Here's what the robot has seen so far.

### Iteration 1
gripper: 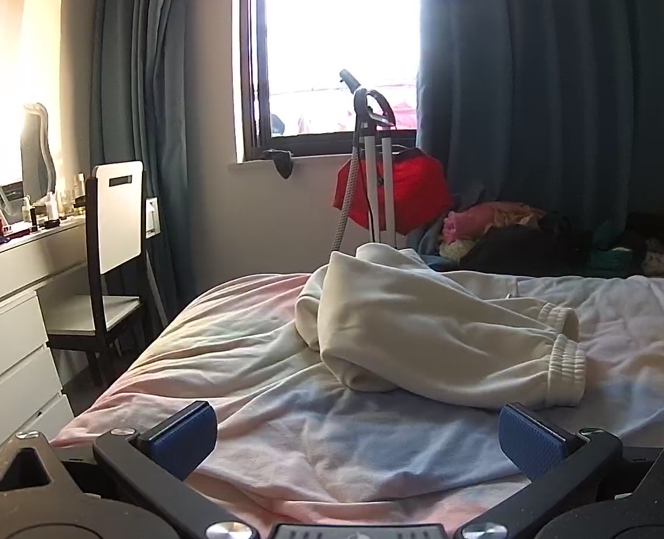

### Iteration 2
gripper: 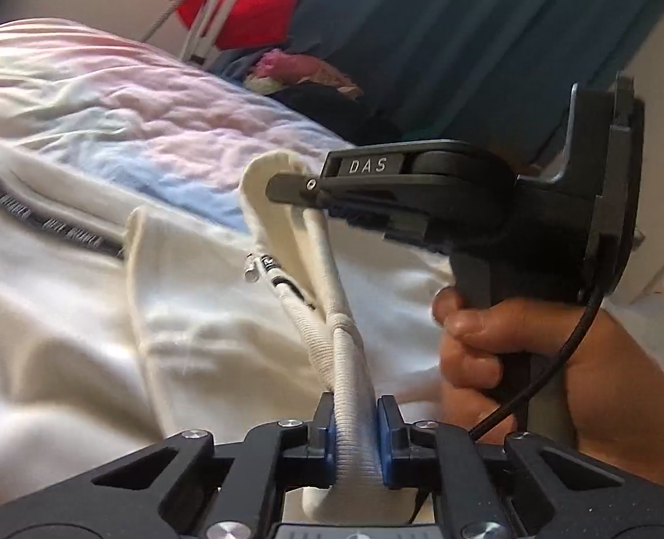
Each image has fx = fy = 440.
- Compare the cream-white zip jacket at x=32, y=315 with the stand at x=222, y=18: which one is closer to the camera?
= cream-white zip jacket
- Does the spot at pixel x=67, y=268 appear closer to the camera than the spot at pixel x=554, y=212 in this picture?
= No
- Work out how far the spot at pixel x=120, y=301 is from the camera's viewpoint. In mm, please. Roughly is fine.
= 229
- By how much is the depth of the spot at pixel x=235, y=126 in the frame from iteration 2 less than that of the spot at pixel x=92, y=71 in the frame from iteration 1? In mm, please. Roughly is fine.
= 1172
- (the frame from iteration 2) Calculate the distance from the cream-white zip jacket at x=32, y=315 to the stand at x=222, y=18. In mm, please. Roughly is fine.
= 1265
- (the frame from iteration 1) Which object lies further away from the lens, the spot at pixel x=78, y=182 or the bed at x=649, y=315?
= spot at pixel x=78, y=182
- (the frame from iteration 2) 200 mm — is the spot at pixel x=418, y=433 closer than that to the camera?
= Yes
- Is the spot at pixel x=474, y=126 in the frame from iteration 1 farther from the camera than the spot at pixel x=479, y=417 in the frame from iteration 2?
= Yes
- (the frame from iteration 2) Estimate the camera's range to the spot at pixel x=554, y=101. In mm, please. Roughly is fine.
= 1796
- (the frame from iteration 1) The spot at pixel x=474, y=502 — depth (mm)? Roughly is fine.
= 289
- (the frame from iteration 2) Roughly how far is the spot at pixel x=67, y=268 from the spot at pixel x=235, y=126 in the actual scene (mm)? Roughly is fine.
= 400
